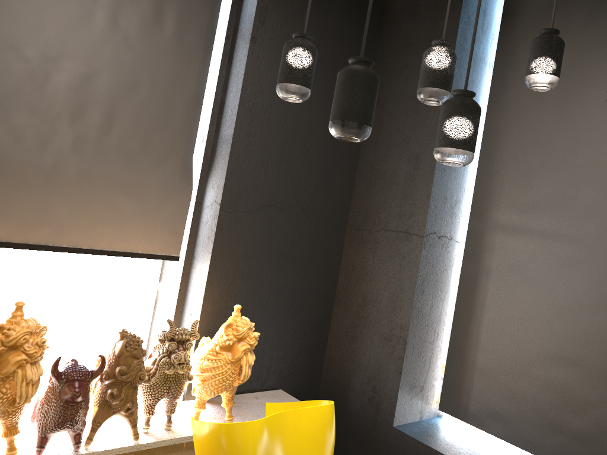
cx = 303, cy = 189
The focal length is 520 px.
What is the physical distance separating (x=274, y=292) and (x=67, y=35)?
195cm

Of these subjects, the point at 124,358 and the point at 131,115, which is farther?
the point at 131,115

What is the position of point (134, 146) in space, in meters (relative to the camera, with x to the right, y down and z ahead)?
(-0.96, -0.24, 2.99)

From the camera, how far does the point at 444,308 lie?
356 centimetres

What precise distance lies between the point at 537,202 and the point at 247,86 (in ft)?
6.36

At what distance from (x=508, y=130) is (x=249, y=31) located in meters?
1.81

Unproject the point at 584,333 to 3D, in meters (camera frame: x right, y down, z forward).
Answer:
(1.58, 0.81, 2.95)

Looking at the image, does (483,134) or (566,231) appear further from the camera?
(483,134)

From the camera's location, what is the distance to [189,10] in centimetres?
314

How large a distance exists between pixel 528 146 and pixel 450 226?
0.72 m

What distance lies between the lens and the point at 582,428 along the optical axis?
288cm

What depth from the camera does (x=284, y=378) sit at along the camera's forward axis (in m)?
3.58

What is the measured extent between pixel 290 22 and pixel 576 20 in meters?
1.79

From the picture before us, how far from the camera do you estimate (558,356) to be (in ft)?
9.97

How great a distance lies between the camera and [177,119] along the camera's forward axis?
3.15m

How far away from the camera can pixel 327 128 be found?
365 cm

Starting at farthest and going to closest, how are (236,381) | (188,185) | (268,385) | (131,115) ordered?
(268,385)
(188,185)
(131,115)
(236,381)

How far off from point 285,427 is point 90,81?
2.00 m

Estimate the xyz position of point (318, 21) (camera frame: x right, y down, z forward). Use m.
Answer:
(0.10, -1.13, 3.52)

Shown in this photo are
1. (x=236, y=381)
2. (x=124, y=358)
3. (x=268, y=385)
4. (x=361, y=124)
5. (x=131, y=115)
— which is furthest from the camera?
(x=361, y=124)

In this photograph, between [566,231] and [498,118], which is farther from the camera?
[498,118]

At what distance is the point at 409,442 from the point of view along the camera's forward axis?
319 centimetres

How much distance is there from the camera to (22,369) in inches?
80.4
